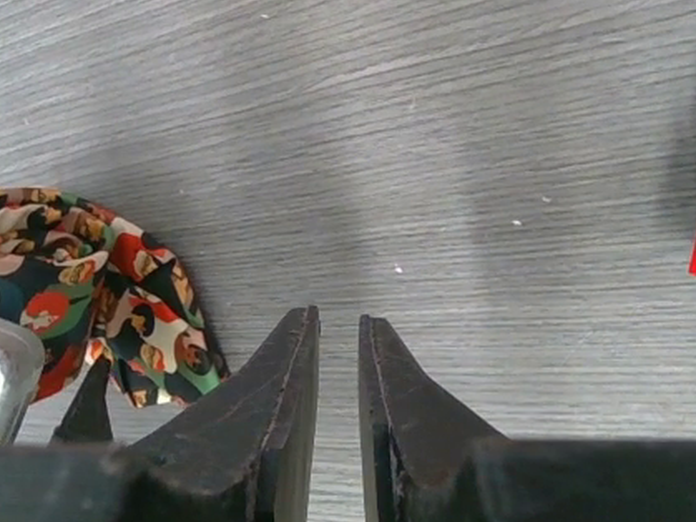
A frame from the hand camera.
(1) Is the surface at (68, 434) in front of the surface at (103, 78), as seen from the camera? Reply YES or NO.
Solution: YES
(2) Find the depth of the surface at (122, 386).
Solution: ~31 centimeters
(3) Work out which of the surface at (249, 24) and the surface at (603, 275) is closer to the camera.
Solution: The surface at (603, 275)
